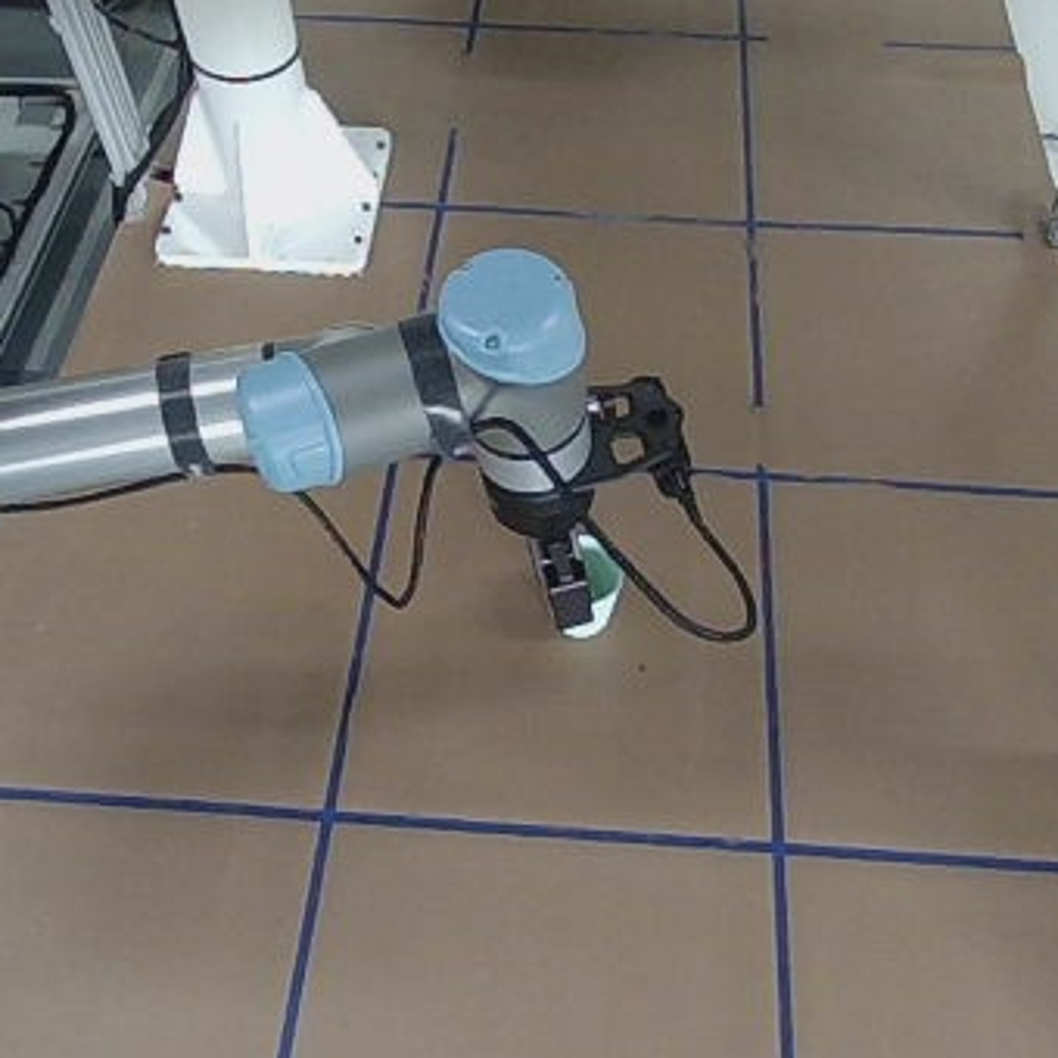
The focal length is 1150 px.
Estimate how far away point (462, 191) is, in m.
1.500
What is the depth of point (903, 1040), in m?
0.917
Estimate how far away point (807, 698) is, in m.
1.088
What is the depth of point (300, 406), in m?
0.614
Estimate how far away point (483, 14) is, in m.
1.726
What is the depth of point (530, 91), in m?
1.624
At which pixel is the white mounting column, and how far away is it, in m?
(259, 172), 1.359 m
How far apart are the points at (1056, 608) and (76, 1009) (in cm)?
96.4
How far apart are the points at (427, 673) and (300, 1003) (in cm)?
30.7
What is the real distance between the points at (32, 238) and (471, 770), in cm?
194.2
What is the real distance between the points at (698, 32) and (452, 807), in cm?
121.6
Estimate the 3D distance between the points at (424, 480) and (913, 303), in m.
0.635
